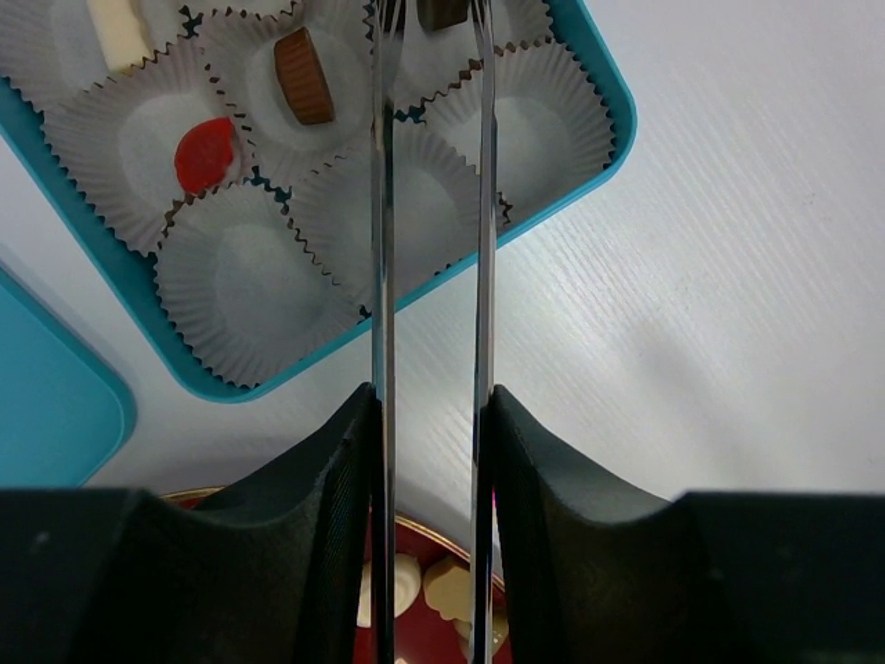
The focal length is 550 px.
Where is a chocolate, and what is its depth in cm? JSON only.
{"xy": [299, 75], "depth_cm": 21.1}
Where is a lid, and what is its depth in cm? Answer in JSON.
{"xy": [65, 407], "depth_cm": 23.5}
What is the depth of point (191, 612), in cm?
4.6
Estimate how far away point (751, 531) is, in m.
0.033
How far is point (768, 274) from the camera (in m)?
0.253
